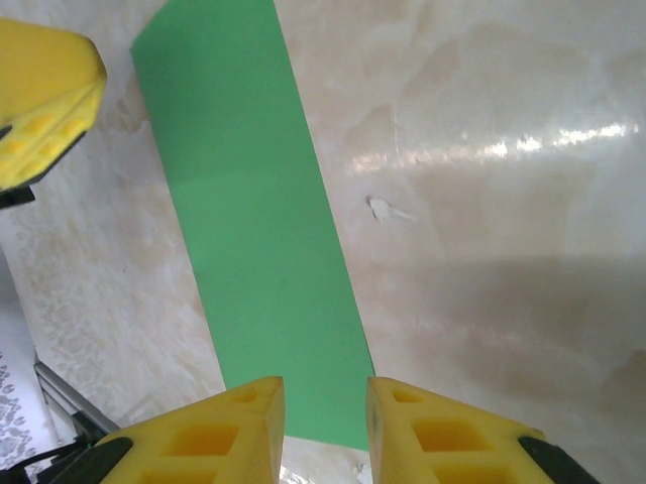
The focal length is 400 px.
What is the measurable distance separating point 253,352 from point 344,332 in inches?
2.60

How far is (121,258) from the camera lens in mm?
280

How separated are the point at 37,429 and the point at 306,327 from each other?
2.445ft

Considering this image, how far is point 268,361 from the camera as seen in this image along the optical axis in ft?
0.626

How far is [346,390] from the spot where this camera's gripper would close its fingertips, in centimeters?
7.1

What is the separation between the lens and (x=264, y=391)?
0.081 metres

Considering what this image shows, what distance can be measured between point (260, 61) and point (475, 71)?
8.0 cm

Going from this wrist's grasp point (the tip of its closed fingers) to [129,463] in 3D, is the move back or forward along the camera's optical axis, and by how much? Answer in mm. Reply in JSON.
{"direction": "back", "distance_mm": 36}

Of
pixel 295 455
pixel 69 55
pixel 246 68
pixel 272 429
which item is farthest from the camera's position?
pixel 295 455

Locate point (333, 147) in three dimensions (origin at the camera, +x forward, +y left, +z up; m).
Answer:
(0.133, -0.003, 0.033)

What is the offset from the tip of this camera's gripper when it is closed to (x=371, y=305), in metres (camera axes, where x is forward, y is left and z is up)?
(0.046, -0.016, 0.015)

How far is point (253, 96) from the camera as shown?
0.151m

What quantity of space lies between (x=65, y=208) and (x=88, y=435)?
0.994ft

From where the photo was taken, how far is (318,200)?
0.469 feet

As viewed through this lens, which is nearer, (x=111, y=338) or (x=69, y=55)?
(x=69, y=55)

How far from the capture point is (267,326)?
184 mm

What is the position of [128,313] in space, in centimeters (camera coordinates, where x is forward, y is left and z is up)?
(30.0, 14.8, -5.1)

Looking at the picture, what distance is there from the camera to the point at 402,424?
2.69 inches

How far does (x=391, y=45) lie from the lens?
11.0 centimetres

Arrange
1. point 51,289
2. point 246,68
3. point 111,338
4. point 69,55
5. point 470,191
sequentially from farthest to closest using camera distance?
point 51,289 → point 111,338 → point 246,68 → point 69,55 → point 470,191

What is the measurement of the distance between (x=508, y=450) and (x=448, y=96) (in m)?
0.083

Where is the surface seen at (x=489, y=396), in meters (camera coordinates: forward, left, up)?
(0.118, -0.050, -0.045)

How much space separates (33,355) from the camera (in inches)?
25.85

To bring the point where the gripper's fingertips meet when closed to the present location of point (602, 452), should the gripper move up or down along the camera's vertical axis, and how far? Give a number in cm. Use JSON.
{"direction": "down", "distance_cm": 1.8}

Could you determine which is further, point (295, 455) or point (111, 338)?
point (111, 338)

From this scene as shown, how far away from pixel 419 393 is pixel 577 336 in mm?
48

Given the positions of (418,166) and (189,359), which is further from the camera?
(189,359)
